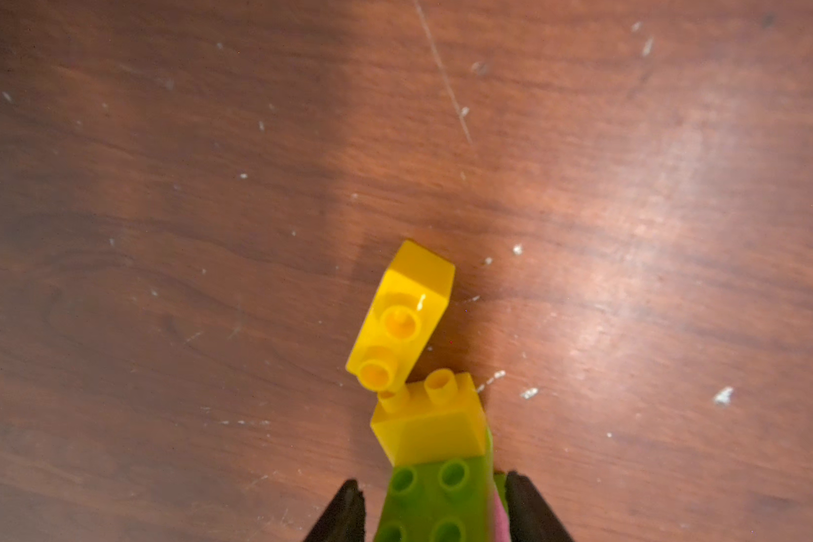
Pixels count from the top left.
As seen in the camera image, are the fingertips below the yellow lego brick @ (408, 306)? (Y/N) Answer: Y.
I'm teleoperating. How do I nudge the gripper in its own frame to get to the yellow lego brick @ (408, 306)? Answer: Left by 0.007 m / up by 0.052 m / forward by 0.007 m.
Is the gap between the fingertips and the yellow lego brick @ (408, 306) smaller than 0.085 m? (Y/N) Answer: Y.
